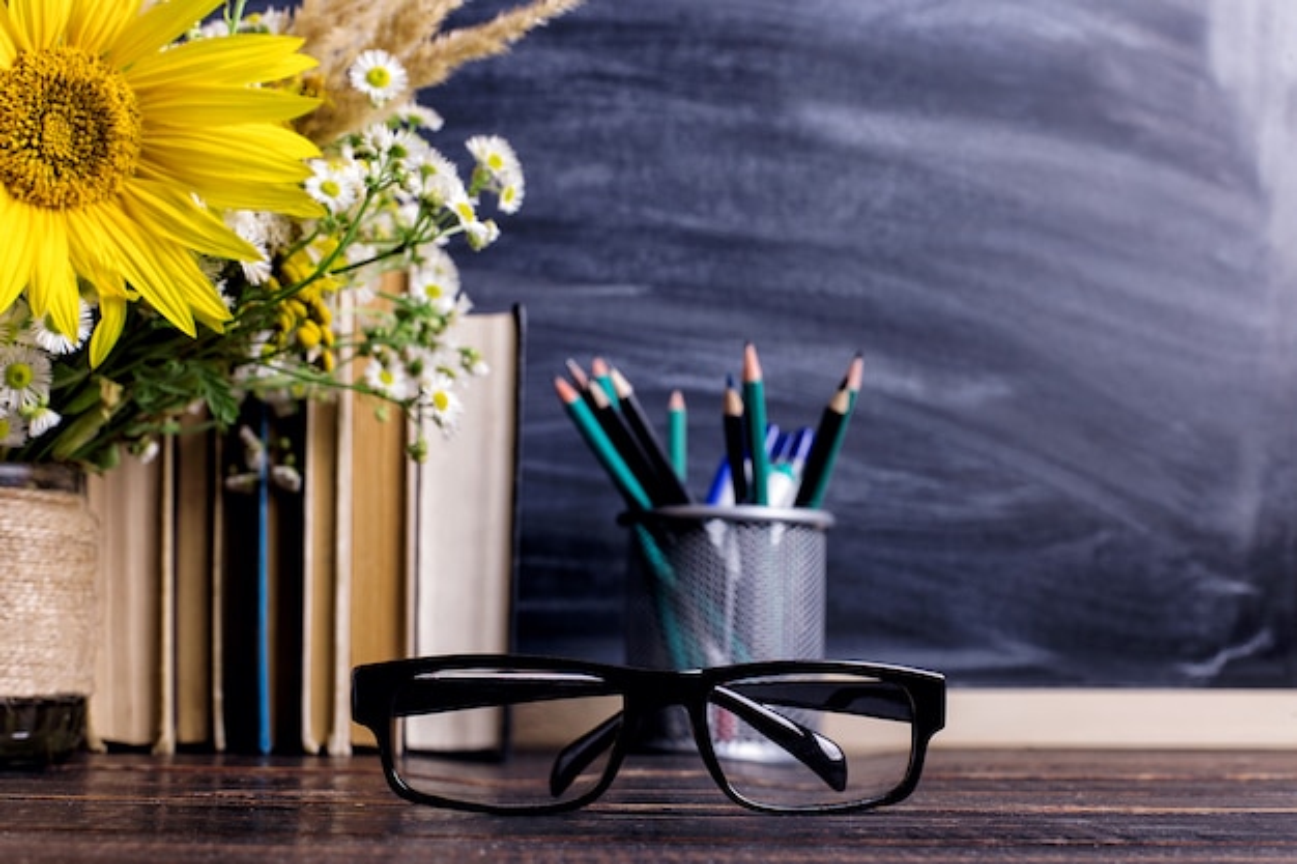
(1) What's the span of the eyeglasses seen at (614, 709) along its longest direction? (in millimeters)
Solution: The longest side of the eyeglasses seen at (614, 709) is approximately 159mm.
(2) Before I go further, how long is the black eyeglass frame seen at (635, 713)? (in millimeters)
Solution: A ruler laid along the black eyeglass frame seen at (635, 713) would read about 154mm.
